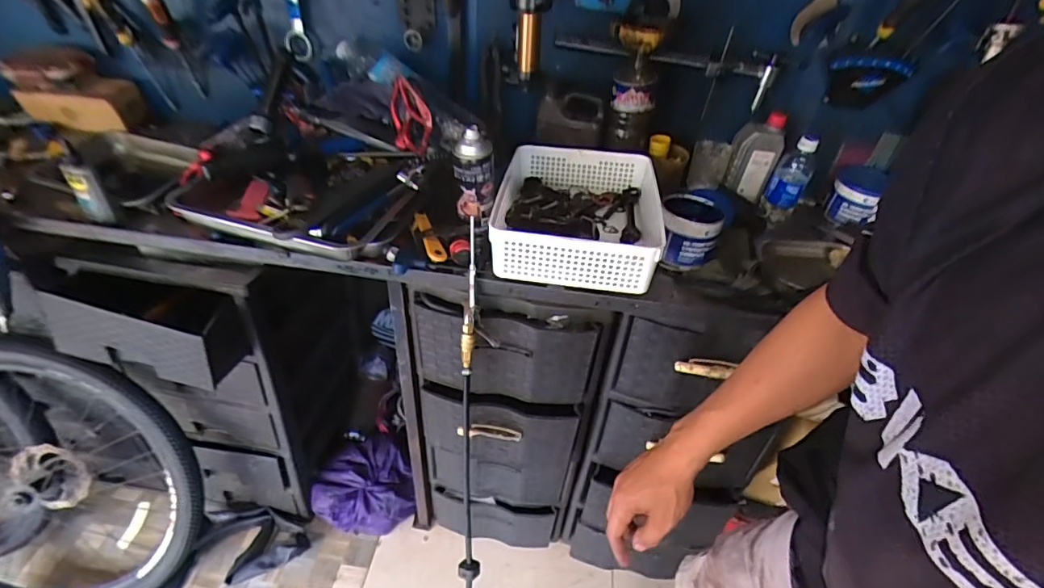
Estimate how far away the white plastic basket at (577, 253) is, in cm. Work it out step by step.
Opposite edges: (487, 224), (664, 224)
True size ~ 29.1 cm
Apparent size = 664 - 487 = 177 px
Focal length ~ 500 px
Distance = focal length * true size / apparent size = 500 * 29.1 / 177 = 82.2 cm
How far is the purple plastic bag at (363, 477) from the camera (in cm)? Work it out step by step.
Opposite edges: (310, 489), (414, 489)
True size ~ 27.4 cm
Apparent size = 414 - 310 = 104 px
Distance = focal length * true size / apparent size = 500 * 27.4 / 104 = 131.7 cm
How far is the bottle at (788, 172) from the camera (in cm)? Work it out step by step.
Opposite edges: (812, 135), (775, 208)
True size ~ 15.4 cm
Apparent size = sqrt((812 - 775)**2 + (208 - 135)**2) = 82 px
Distance = focal length * true size / apparent size = 500 * 15.4 / 82 = 93.9 cm
